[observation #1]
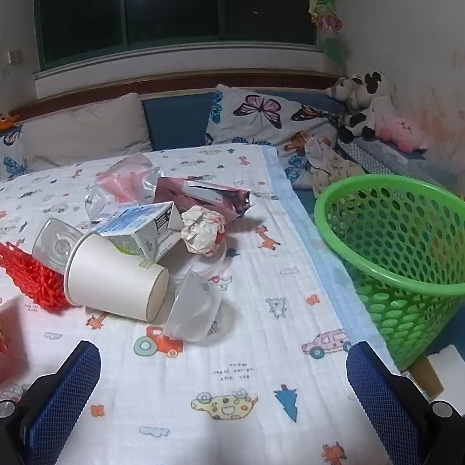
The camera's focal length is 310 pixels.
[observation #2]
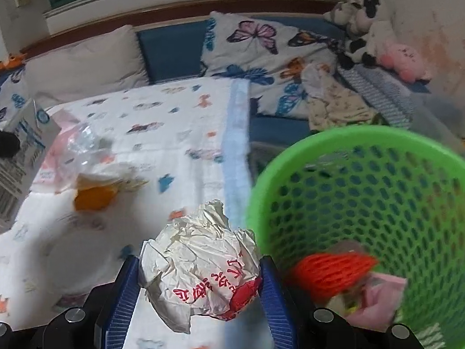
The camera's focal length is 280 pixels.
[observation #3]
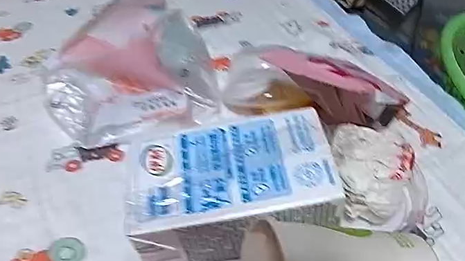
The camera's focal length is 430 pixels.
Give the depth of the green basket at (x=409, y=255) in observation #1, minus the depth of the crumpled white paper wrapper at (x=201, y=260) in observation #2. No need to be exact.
15 inches
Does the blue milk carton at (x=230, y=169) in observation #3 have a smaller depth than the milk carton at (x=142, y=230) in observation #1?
yes
